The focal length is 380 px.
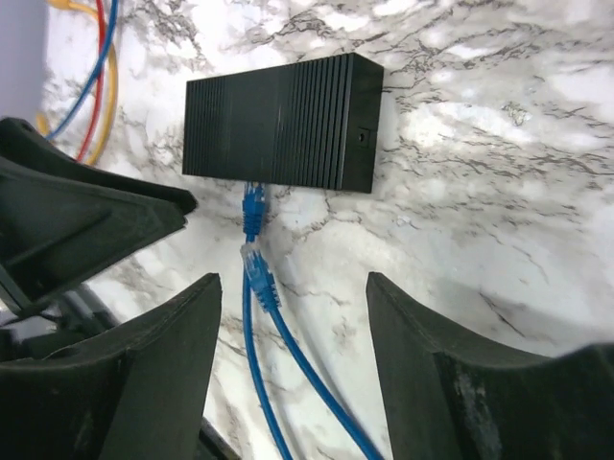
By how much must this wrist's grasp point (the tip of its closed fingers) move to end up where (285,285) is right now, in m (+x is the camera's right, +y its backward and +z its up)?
(-0.010, -0.097, -0.015)

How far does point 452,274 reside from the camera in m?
0.178

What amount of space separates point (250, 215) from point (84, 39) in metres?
0.360

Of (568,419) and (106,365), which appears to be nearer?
(568,419)

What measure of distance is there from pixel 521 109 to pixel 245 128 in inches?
5.71

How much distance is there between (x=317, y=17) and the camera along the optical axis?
22.2 centimetres

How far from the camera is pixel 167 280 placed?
33.7 centimetres

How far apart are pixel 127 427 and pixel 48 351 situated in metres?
0.427

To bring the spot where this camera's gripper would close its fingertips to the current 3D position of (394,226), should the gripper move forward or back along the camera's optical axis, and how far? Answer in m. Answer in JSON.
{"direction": "forward", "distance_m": 0.047}

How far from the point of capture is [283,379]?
9.87 inches

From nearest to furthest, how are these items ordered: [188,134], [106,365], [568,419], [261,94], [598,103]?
[568,419] → [106,365] → [598,103] → [261,94] → [188,134]

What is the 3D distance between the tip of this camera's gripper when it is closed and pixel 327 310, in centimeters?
8.3

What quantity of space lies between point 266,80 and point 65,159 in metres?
0.131

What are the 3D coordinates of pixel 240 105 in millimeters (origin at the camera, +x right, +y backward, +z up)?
(-42, -227, 76)

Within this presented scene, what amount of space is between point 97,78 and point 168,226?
0.929 ft

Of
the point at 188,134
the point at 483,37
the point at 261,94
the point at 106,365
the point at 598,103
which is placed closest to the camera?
the point at 106,365

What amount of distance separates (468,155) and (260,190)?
0.410 ft

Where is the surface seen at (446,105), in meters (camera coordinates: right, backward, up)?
(0.065, -0.176, 0.059)

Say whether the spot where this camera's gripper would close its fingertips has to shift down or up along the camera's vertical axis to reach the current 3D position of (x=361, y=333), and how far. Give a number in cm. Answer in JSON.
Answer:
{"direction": "down", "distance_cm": 3.8}

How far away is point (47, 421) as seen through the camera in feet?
0.177

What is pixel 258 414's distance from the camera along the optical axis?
0.268 m

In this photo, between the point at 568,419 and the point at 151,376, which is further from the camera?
the point at 151,376

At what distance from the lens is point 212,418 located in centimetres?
30.3

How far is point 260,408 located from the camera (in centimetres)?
26.7

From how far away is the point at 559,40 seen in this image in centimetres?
14.8

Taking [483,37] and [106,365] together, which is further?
[483,37]

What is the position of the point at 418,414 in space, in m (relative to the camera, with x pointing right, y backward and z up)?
(0.023, -0.078, -0.038)
